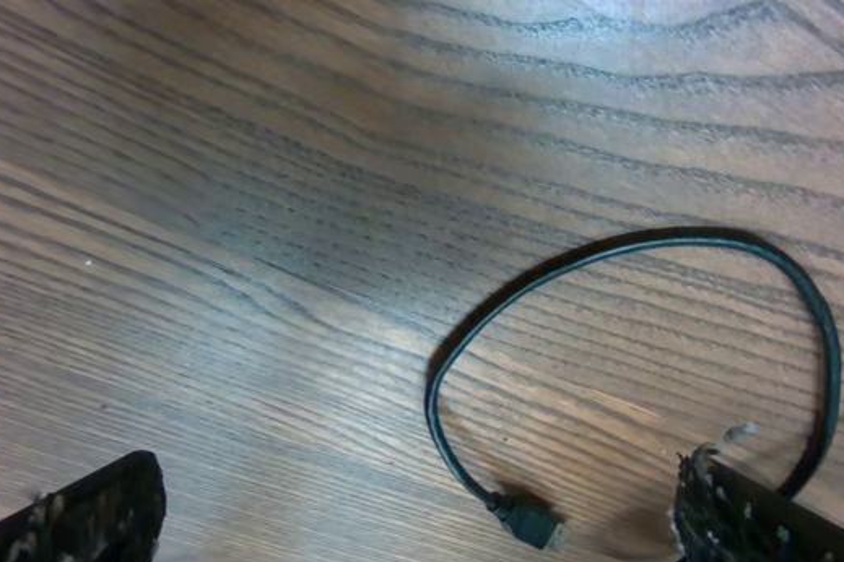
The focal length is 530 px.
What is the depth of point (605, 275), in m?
0.17
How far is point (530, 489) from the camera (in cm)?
21.9
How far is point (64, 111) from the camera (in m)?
0.14
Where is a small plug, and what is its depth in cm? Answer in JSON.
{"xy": [524, 514], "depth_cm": 21.9}
